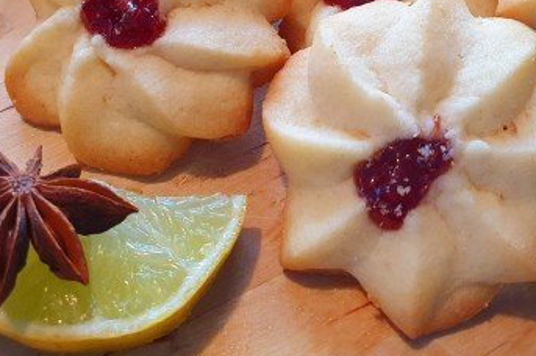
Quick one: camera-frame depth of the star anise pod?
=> ~21.7 centimetres.
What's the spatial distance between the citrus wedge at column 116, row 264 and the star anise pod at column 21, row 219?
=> ~1.7 centimetres.
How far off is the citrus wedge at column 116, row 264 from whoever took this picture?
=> ~22.0 centimetres.
